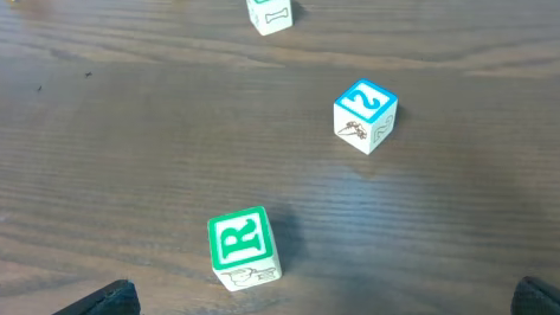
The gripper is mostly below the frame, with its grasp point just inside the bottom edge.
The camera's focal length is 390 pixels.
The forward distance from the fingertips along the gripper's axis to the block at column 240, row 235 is 88 mm.
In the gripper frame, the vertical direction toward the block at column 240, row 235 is down.
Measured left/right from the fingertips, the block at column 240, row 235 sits 39 mm left.
